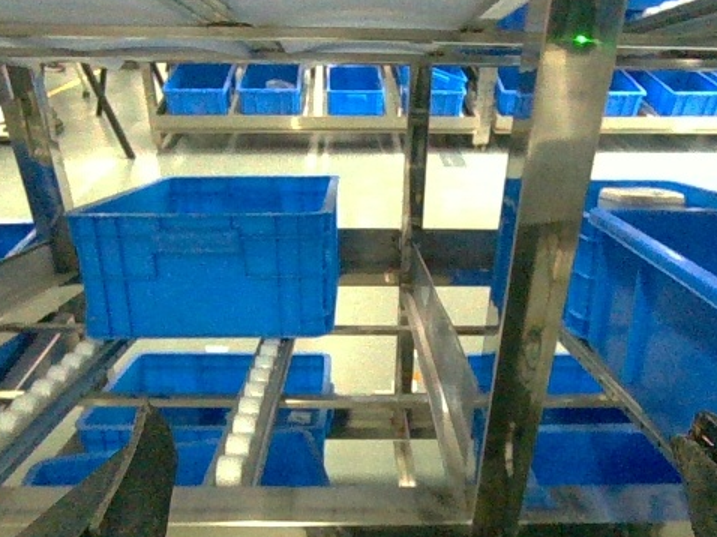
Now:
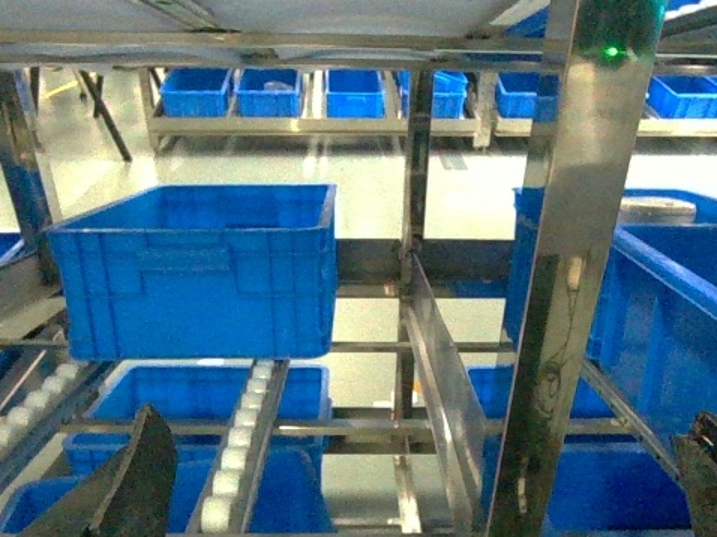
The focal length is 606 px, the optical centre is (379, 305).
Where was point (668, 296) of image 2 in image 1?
[648, 272]
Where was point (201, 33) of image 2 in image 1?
[214, 27]
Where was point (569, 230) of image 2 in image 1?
[546, 196]
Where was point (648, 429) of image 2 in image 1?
[633, 401]
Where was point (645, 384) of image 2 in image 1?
[629, 357]
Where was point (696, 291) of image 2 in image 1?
[673, 265]
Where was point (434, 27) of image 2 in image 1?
[430, 21]
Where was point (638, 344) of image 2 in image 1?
[622, 321]
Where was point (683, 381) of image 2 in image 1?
[662, 351]
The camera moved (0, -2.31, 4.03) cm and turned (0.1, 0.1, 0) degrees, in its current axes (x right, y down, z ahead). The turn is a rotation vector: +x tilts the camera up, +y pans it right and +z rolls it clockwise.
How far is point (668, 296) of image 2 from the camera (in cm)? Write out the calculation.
Match in image 1: (648, 272)
Lens distortion: small
Without the rotation = (648, 272) rotated by (-0.1, -0.1, 0) degrees = (647, 273)
Shift in y = 273 - 296 = -23 px
Pixels from centre = 273 - 305 = -32 px
Depth = (focal length × move down - pixels from centre × move ahead) / shift = (606 × (-2.31) - (-32) × 4.03) / (-23) = (-1399.86 - (-128.96)) / (-23) = -1270.9 / (-23) = 55.3 cm
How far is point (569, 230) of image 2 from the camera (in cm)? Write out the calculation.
Match in image 1: (546, 196)
Lens distortion: small
Without the rotation = (546, 196) rotated by (-0.1, -0.1, 0) degrees = (545, 197)
Shift in y = 197 - 230 = -33 px
Pixels from centre = 197 - 305 = -108 px
Depth = (focal length × move down - pixels from centre × move ahead) / shift = (606 × (-2.31) - (-108) × 4.03) / (-33) = (-1399.86 - (-435.24)) / (-33) = -964.62 / (-33) = 29.2 cm
